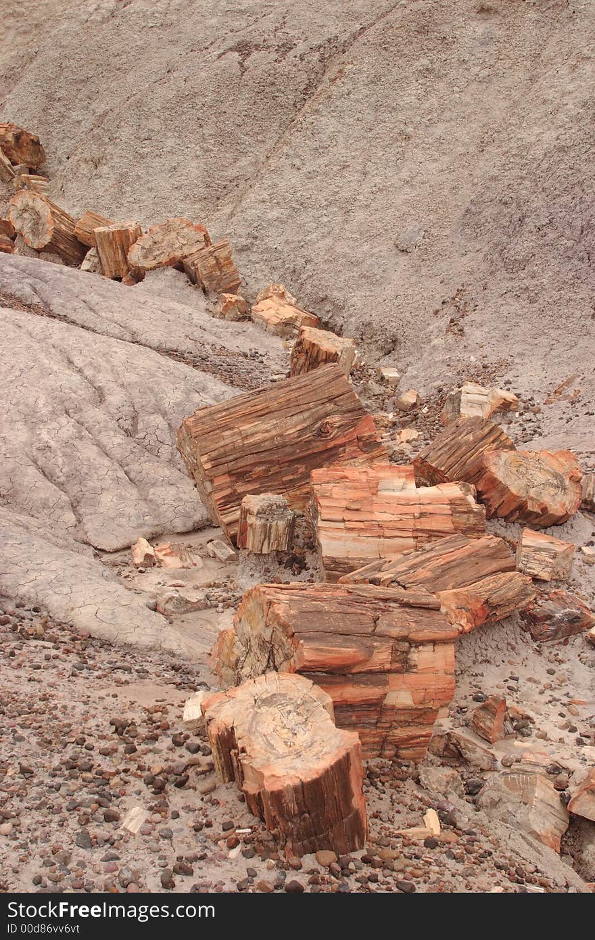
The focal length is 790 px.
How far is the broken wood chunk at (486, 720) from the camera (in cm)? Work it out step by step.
Endpoints: (491, 696), (491, 744)
Actual span ≈ 29.8 cm
Span in the image = 744 − 696 = 48 px
Depth = focal length × actual span ÷ span in the image = 790 × 29.8 ÷ 48 = 490.5 cm
